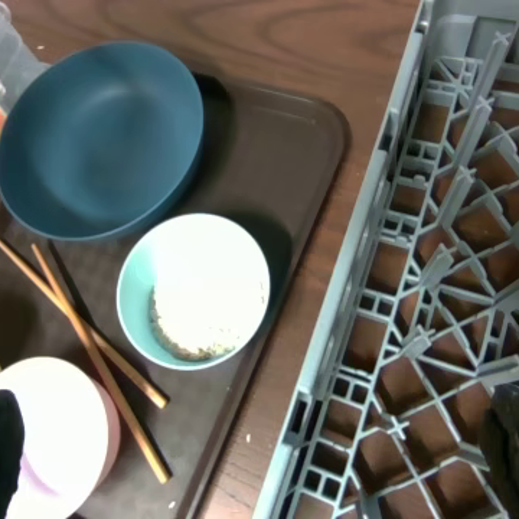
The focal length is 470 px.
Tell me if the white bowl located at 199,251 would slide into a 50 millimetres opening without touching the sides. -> No
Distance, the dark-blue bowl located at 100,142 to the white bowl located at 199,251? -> About 175 millimetres
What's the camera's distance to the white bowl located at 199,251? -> About 389 millimetres
